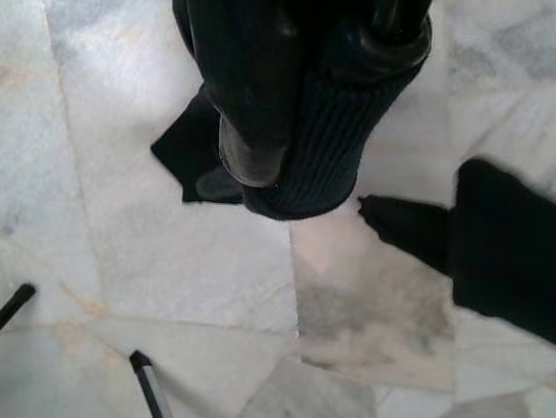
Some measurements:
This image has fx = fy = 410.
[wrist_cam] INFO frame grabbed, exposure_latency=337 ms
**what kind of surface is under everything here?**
It's a pale, marble-look tiled floor with grey and tan patches.

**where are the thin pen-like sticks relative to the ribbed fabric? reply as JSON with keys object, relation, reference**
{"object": "thin pen-like sticks", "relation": "below and to the left of", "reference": "ribbed fabric"}

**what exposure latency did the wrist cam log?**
The logged exposure latency is 337 ms.

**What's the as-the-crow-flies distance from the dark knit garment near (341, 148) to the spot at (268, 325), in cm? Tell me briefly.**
Roughly 68.0 centimetres.

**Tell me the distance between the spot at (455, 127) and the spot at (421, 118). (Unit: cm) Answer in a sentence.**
My estimate is 6.6 centimetres.

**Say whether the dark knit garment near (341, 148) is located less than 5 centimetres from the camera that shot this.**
No

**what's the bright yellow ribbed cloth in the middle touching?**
The ribbed cloth isn't yellow, it's black or very dark, and it's up against the dark gripper-like part at the top.

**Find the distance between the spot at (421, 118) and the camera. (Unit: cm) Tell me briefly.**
About 66.4 centimetres.

